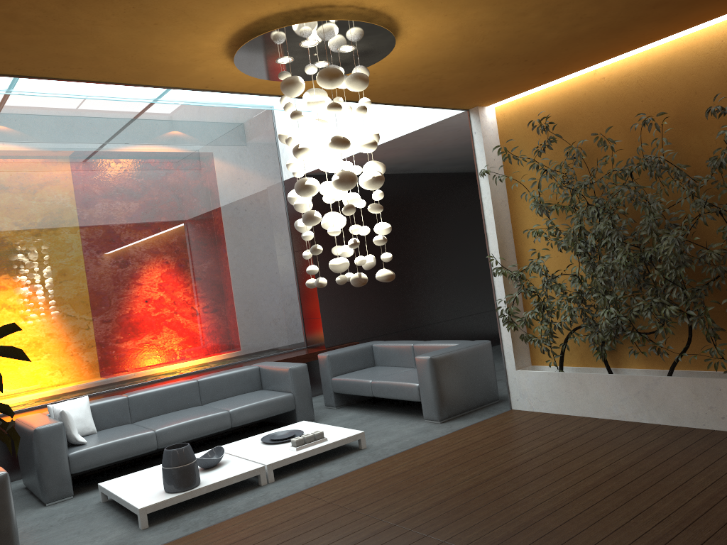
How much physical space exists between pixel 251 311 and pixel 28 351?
8.94 feet

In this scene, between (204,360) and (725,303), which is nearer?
(725,303)

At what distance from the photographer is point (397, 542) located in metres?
3.56

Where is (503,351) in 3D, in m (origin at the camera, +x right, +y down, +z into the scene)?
(1.38, 0.78, 6.21)

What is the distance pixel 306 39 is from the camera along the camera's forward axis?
3.64m

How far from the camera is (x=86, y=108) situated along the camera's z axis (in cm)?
741

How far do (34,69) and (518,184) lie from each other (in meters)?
4.25

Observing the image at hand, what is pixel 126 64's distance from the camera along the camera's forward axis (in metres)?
3.82

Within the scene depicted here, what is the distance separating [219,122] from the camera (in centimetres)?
846

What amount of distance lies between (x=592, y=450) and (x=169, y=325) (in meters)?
5.21

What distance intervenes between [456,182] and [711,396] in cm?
639

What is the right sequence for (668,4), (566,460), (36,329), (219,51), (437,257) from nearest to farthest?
(219,51) → (668,4) → (566,460) → (36,329) → (437,257)

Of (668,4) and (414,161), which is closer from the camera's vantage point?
(668,4)

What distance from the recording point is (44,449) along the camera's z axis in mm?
5235

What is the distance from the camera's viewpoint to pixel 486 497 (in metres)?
4.04

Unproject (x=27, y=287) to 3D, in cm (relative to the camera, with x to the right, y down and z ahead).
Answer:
(-366, 16, 686)

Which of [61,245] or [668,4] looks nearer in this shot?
[668,4]

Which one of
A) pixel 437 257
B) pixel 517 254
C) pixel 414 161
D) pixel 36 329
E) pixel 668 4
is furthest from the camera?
pixel 437 257

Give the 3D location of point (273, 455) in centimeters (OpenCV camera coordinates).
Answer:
(-75, 152, 525)

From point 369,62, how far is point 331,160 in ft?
2.32

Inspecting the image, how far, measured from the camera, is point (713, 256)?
439 cm

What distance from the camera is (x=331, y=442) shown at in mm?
5390

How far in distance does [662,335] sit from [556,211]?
4.38ft
